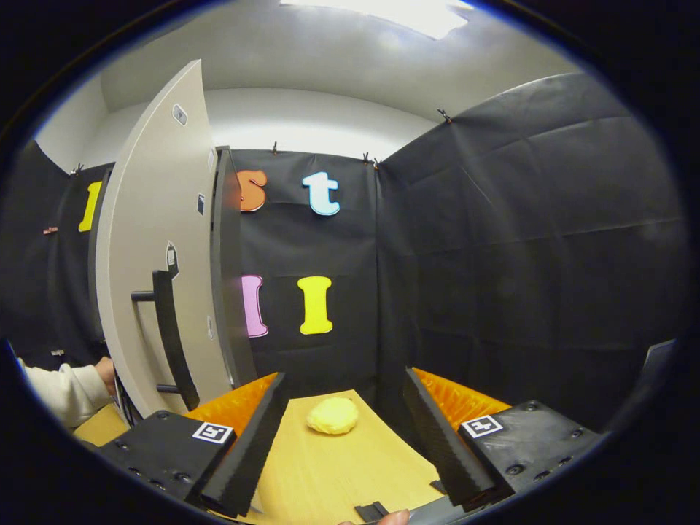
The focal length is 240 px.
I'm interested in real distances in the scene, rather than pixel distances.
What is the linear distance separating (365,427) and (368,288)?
2.770 feet

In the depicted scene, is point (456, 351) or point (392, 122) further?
point (392, 122)

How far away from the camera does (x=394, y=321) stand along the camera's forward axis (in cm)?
113.2

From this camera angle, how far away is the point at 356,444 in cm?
48.5

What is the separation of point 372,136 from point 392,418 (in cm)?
229.2

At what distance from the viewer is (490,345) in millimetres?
636

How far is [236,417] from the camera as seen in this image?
0.076 meters

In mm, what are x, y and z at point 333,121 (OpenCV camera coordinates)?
(-120, -1310, 1582)

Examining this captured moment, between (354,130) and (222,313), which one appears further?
(354,130)

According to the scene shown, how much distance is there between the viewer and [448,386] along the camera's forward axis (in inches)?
4.11

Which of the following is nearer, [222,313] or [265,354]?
[222,313]

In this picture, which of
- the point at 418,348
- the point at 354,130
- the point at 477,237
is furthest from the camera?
the point at 354,130

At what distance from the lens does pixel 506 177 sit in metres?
0.613

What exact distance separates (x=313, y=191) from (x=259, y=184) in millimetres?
322

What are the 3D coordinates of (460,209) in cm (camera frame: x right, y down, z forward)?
(43.2, -23.5, 81.9)

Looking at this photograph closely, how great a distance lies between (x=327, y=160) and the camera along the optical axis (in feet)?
4.696

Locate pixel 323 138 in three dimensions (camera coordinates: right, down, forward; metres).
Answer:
(-0.187, -1.044, 1.493)

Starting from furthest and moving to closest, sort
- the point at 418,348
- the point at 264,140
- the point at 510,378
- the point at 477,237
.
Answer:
the point at 264,140 → the point at 418,348 → the point at 477,237 → the point at 510,378

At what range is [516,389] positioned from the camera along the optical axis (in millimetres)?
490

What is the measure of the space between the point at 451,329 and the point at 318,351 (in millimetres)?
670

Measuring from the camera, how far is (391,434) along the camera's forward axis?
522 mm

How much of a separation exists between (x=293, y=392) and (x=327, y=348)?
1.090ft

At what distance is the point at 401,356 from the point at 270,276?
794mm
